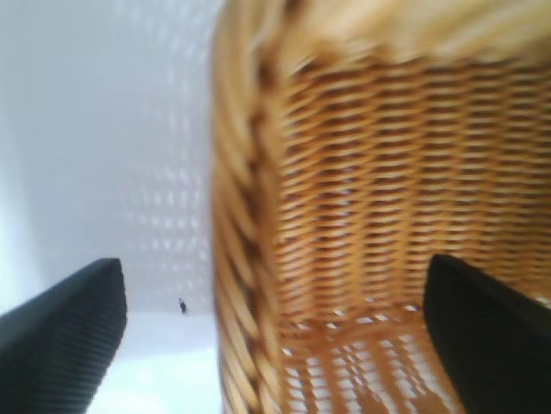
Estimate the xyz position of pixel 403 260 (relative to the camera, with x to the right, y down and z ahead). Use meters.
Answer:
(0.059, 0.030, 0.209)

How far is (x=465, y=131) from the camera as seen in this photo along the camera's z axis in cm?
18.7

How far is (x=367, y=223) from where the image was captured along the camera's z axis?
0.640 feet

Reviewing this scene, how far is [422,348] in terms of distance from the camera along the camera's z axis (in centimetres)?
22.7

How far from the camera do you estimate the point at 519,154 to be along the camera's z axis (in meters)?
0.199

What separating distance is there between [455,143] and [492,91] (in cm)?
2.5

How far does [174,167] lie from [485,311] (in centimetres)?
11.7

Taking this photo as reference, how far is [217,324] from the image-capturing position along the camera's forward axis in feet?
0.662

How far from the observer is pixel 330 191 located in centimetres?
18.3

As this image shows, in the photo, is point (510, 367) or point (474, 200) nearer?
point (510, 367)

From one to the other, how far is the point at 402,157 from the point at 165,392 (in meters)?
0.147

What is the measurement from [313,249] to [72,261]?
96 mm

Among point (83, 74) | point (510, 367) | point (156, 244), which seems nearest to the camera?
point (510, 367)

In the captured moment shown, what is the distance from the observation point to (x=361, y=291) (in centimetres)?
21.2

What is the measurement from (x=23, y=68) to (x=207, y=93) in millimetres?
58

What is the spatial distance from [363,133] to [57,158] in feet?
0.367

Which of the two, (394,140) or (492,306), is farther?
(394,140)

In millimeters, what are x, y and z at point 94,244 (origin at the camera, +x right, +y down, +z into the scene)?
(-68, 19, 173)

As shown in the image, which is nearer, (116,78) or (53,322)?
(53,322)

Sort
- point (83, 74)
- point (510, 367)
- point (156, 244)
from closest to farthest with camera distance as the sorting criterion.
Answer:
point (510, 367) → point (83, 74) → point (156, 244)

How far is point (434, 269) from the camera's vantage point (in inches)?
4.75

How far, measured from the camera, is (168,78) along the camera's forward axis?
15.9 cm

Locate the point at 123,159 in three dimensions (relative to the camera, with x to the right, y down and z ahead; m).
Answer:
(-0.055, -0.013, 0.165)
